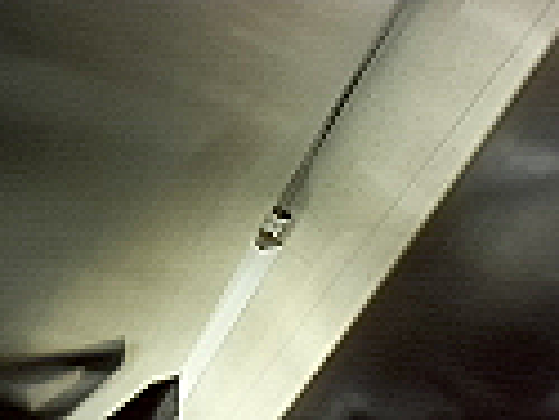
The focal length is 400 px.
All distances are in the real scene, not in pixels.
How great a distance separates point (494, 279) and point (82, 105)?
236 mm

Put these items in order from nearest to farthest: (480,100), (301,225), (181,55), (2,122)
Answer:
(2,122) → (181,55) → (480,100) → (301,225)

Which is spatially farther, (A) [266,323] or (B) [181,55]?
(A) [266,323]

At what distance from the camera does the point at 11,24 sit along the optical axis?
0.457ft

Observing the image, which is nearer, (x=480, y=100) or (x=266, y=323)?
(x=480, y=100)

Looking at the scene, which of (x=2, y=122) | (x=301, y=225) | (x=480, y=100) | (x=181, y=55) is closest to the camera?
(x=2, y=122)

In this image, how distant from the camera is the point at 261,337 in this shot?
1.027 m

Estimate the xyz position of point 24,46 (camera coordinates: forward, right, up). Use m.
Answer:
(0.148, -0.098, 0.063)

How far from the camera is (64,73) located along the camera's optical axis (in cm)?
16.9

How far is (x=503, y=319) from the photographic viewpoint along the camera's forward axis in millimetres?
235

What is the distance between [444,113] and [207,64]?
0.633 metres

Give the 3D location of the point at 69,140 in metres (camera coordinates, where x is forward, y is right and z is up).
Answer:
(0.200, -0.108, 0.036)

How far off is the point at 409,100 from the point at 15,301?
2.384 feet

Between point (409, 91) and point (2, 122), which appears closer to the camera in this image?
point (2, 122)

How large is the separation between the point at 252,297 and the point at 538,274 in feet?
2.780

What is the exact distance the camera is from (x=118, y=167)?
0.802ft

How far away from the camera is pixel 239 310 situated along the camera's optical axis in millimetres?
1051

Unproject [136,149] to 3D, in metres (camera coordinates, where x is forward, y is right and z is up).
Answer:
(0.245, -0.089, 0.038)

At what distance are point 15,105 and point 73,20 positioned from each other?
0.143ft

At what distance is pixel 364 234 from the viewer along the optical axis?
0.854m

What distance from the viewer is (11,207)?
0.197 meters

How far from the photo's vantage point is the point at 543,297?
23.5cm
